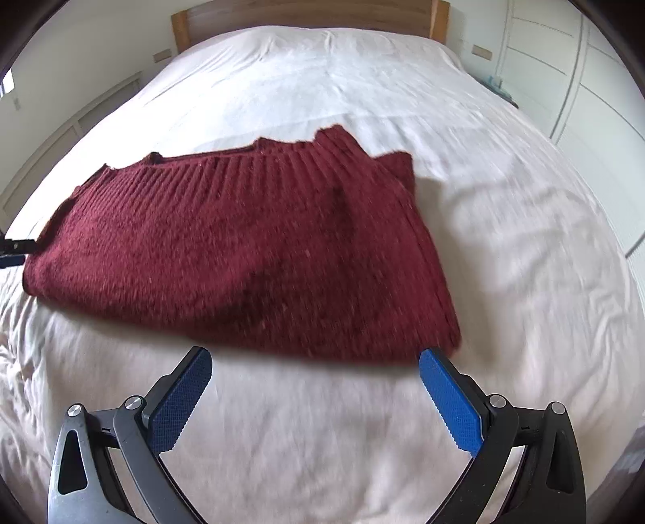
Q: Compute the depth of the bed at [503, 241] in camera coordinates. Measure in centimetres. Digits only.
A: 21.3
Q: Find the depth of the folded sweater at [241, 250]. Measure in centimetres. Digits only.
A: 18.5
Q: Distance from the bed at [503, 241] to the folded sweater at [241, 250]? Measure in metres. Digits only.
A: 0.257
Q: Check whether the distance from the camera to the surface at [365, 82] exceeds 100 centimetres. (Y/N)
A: N
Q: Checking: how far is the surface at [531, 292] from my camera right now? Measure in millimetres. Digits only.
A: 184
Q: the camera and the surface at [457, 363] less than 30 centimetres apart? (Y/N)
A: Y
